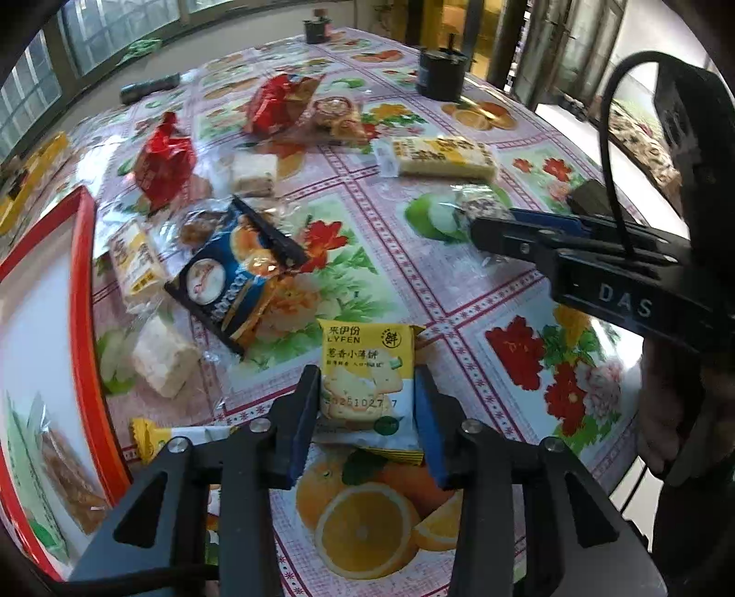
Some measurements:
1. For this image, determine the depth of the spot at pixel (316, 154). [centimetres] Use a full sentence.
From where the picture was taken, the spot at pixel (316, 154) is about 19.6 cm away.
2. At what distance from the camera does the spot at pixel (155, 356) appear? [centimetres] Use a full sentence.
Measured from the camera, the spot at pixel (155, 356) is 10.9 cm away.
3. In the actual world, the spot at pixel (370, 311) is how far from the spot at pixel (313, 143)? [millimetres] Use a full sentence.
Measured point to point, the spot at pixel (370, 311) and the spot at pixel (313, 143) are 157 mm apart.
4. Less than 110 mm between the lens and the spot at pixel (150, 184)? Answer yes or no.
No
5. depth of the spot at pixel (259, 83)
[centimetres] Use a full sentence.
The spot at pixel (259, 83) lies at roughly 28.3 cm from the camera.
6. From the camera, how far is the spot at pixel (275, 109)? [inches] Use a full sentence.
From where the picture was taken, the spot at pixel (275, 109) is about 7.2 in away.
